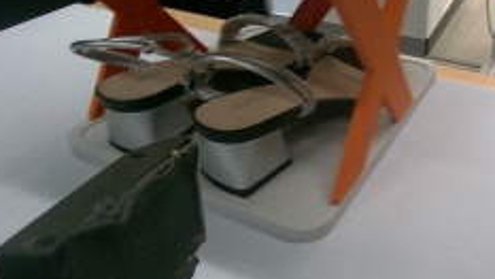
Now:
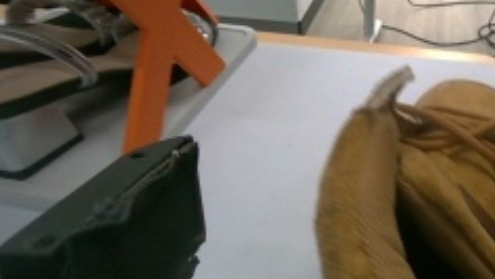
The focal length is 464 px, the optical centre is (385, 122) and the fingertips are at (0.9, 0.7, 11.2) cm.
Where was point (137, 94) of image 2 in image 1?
[354, 131]
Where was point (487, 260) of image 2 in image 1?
out of view
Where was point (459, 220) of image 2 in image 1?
out of view
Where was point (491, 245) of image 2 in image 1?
out of view
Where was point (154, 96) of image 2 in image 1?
[365, 133]
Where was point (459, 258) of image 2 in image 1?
out of view
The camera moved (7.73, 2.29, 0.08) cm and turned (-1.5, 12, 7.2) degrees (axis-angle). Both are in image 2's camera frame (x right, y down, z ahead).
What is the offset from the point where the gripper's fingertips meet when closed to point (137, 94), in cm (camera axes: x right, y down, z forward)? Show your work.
Match in image 1: (354, 131)
Lens distortion: small
With the camera's turn undone = (354, 131) rotated by (1.5, -12, -7.2) degrees = (254, 129)
Disparity in x = 254 - 137 = 117 px
Pixels from centre = 254 - 385 = -131 px
Depth = (focal length * move right - pixels from centre * move ahead) / disparity = (464 * 7.73 - (-131) * 0.08) / 117 = (3586.72 - (-10.48)) / 117 = 3597.2 / 117 = 30.7 cm
Right of the camera ≈ -16.6 cm
Down from the camera ≈ -1.9 cm
Offset = (right, down, depth) - fingertips = (-16.6, -1.9, 30.7) - (0.9, 0.7, 11.2) = (-17.5, -2.6, 19.5) cm
Would closing now pinch that exact spot? no
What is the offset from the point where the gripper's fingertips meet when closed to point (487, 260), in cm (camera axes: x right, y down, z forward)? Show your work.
Match in image 1: out of view, so can't triangulate
Depth by eye ≈ 14.0 cm
Right of the camera = (x - centre x) * depth / focal length = (487 - 385) * 14.0 / 464 = 3.1 cm
Down from the camera = (y - centre y) * depth / focal length = (260 - 122) * 14.0 / 464 = 4.2 cm
Offset = (right, down, depth) - fingertips = (3.1, 4.2, 14.0) - (0.9, 0.7, 11.2) = (2.2, 3.5, 2.8) cm
Would closing now pinch that exact spot? no
